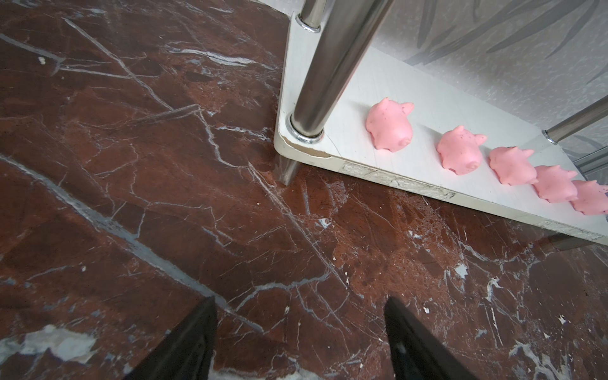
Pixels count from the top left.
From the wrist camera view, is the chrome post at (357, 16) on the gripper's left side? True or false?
False
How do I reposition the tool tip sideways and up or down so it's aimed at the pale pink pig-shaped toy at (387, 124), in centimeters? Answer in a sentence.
In the plane perpendicular to the gripper's axis, the tool must move to align with the pale pink pig-shaped toy at (387, 124) by 7.0 centimetres right and 5.4 centimetres up.
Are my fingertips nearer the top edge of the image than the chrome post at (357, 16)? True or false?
False.
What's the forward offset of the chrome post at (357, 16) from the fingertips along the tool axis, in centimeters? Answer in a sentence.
The axial distance from the jaws to the chrome post at (357, 16) is 5.9 centimetres.
